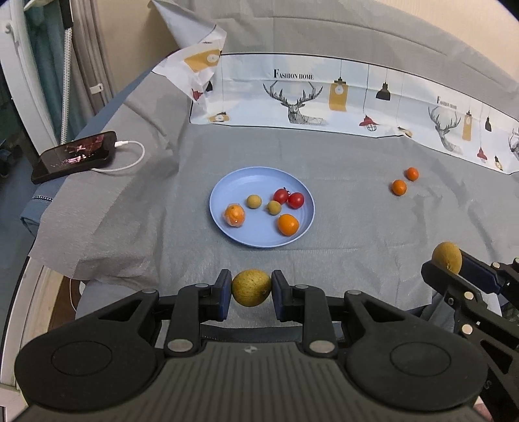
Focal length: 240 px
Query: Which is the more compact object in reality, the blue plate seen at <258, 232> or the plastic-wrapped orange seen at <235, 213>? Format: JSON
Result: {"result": "plastic-wrapped orange"}
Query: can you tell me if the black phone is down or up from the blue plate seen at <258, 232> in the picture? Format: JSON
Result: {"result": "up"}
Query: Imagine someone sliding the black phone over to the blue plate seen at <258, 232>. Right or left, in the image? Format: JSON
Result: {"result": "right"}
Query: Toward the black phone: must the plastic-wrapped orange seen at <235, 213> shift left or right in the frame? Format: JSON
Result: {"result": "left"}
